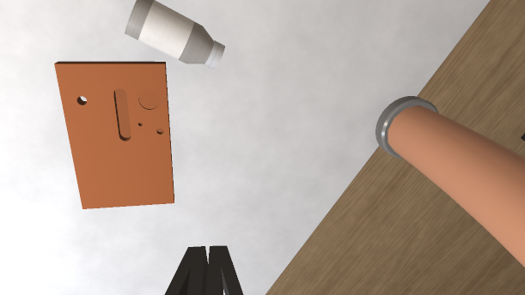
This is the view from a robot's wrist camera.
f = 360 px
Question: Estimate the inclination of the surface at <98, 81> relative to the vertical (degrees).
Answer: About 90 deg

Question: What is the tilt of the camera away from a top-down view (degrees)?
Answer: About 26 deg

